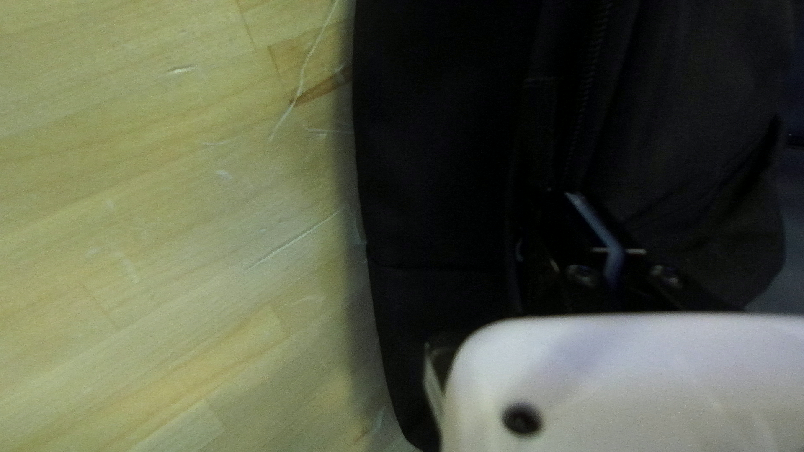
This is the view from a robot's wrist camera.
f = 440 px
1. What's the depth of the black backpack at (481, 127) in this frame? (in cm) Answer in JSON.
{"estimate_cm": 18.6}
